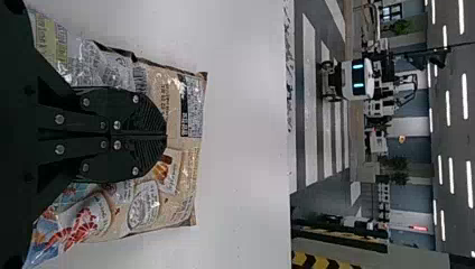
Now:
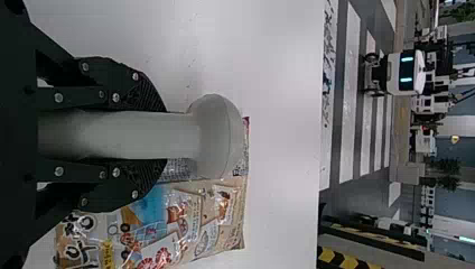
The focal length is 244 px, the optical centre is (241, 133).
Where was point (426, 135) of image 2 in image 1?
[378, 136]
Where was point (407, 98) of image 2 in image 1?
[360, 102]
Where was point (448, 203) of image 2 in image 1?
[401, 197]
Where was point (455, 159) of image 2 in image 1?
[403, 157]
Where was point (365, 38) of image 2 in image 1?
[320, 47]
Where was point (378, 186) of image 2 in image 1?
[340, 187]
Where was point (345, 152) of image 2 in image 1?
[309, 157]
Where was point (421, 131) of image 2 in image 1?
[374, 133]
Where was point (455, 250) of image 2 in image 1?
[410, 240]
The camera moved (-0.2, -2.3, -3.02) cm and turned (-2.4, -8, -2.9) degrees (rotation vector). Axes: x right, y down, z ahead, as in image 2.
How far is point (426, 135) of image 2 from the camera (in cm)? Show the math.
Match in image 1: (378, 136)
Lens distortion: small
Corrected for the turn = (378, 136) rotated by (2.4, 8, 2.9) degrees = (427, 134)
Shift in x = 427 - 426 = 1 px, too small to triangulate
Depth by eye ≈ 751.9 cm
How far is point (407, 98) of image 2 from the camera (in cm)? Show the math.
Match in image 1: (360, 102)
Lens distortion: small
Corrected for the turn = (360, 102) rotated by (2.4, 8, 2.9) degrees = (408, 96)
Shift in y = 96 - 98 = -2 px, too small to triangulate
Depth by eye ≈ 630.4 cm
